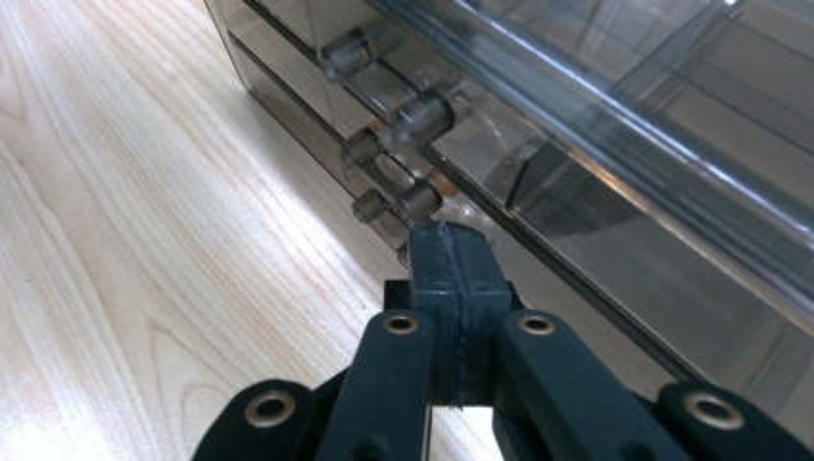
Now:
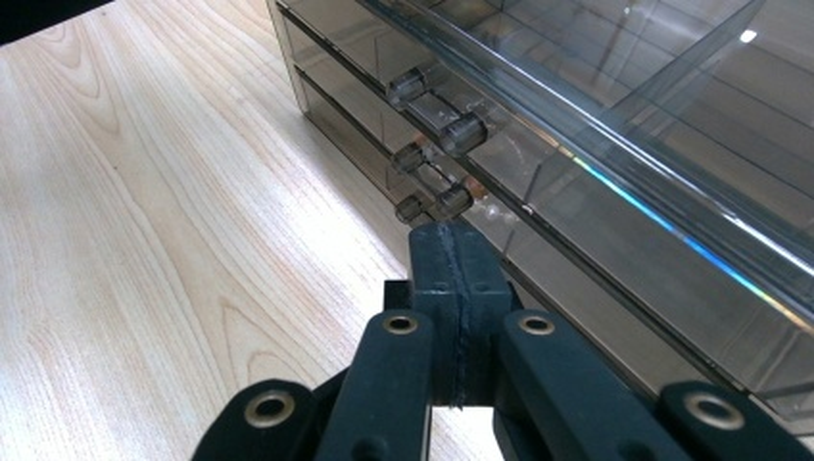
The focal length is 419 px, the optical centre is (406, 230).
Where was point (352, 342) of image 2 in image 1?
[306, 368]
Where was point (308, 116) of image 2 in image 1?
[253, 94]
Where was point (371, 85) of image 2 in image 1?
[312, 57]
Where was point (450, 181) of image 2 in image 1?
[413, 176]
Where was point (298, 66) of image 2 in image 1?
[233, 34]
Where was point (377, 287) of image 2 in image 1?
[335, 299]
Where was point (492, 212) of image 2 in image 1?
[467, 213]
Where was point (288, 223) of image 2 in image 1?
[230, 224]
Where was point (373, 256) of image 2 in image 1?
[331, 261]
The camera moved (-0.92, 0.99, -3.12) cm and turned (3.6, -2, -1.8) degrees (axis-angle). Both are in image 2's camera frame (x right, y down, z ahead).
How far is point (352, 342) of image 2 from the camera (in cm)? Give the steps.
Match in image 1: (306, 368)
Lens distortion: small
Without the rotation = (306, 368) rotated by (-3.6, 2, 1.8) degrees = (314, 394)
Disparity in y = 394 - 342 = 52 px
Pixels from centre = 394 - 230 = 164 px
Depth = (focal length * move down - pixels from centre * move ahead) / disparity = (419 * 0.99 - 164 * (-3.12)) / 52 = (414.81 - (-511.68)) / 52 = 926.49 / 52 = 17.8 cm
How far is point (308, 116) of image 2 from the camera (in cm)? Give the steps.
Match in image 1: (253, 94)
Lens distortion: small
Without the rotation = (253, 94) rotated by (-3.6, 2, 1.8) degrees = (276, 120)
Disparity in x = 276 - 308 = -32 px
Pixels from centre = 276 - 406 = -130 px
Depth = (focal length * move right - pixels from centre * move ahead) / disparity = (419 * (-0.92) - (-130) * (-3.12)) / (-32) = (-385.48 - 405.6) / (-32) = -791.08 / (-32) = 24.7 cm
